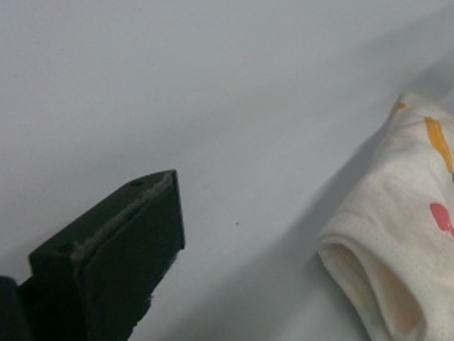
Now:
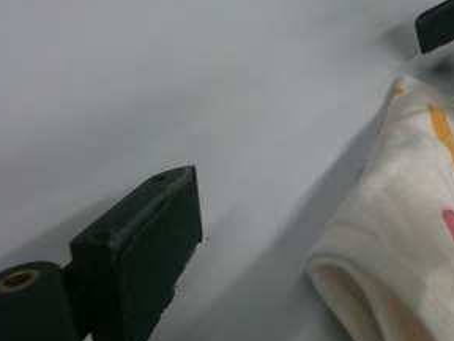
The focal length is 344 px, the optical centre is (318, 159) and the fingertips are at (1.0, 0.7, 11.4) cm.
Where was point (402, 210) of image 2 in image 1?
[395, 201]
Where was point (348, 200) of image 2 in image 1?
[352, 192]
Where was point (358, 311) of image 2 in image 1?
[359, 283]
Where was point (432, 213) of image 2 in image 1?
[421, 205]
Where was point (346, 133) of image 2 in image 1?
[353, 141]
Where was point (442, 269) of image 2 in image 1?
[426, 248]
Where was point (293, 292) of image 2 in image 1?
[307, 268]
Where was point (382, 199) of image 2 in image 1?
[378, 192]
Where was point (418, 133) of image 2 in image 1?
[414, 140]
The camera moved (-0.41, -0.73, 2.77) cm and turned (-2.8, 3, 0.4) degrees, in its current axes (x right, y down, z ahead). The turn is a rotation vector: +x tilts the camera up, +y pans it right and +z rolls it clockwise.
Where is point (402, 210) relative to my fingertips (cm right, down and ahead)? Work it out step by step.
Match in image 1: (395, 201)
Lens distortion: small
Without the rotation = (395, 201) rotated by (2.8, -3, -0.4) degrees = (376, 183)
Shift in y = 183 − 210 = -27 px
Pixels from centre = 183 − 159 = 24 px
Depth = (focal length × move down − pixels from centre × move ahead) / shift = (344 × (-0.73) − 24 × 2.77) / (-27) = (-251.12 − 66.48) / (-27) = -317.6 / (-27) = 11.8 cm
Right of the camera = (x − centre x) × depth / focal length = (402 − 318) × 11.8 / 344 = 2.9 cm
Down from the camera = (y − centre y) × depth / focal length = (210 − 159) × 11.8 / 344 = 1.7 cm
Offset = (right, down, depth) − fingertips = (2.9, 1.7, 11.8) − (1.0, 0.7, 11.4) = (1.9, 1.0, 0.4) cm
Would closing now pinch that exact spot? maybe
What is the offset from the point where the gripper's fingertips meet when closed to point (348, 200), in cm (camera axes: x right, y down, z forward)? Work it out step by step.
Match in image 1: (352, 192)
Lens distortion: small
Without the rotation = (352, 192) rotated by (2.8, -3, -0.4) degrees = (334, 175)
Shift in y = 175 − 200 = -25 px
Pixels from centre = 175 − 159 = 16 px
Depth = (focal length × move down − pixels from centre × move ahead) / shift = (344 × (-0.73) − 16 × 2.77) / (-25) = (-251.12 − 44.32) / (-25) = -295.44 / (-25) = 11.8 cm
Right of the camera = (x − centre x) × depth / focal length = (348 − 318) × 11.8 / 344 = 1.0 cm
Down from the camera = (y − centre y) × depth / focal length = (200 − 159) × 11.8 / 344 = 1.4 cm
Offset = (right, down, depth) − fingertips = (1.0, 1.4, 11.8) − (1.0, 0.7, 11.4) = (0.0, 0.7, 0.4) cm
Would closing now pinch that exact spot? yes
